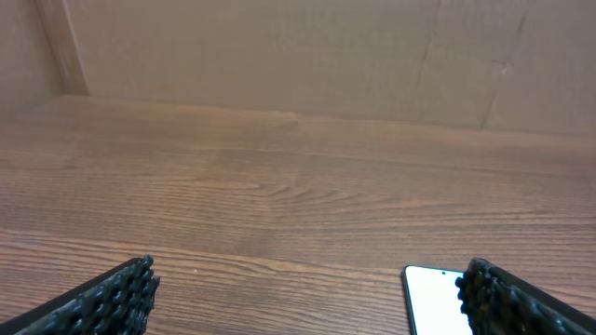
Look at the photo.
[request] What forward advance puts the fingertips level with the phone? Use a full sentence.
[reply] Moving straight along its axis, the tool tip reaches the level of the phone after 9.9 centimetres.
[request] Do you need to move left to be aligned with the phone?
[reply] No.
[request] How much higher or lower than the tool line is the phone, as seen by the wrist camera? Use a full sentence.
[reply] In the gripper frame, the vertical correction needed to align with the phone is 15.0 centimetres down.
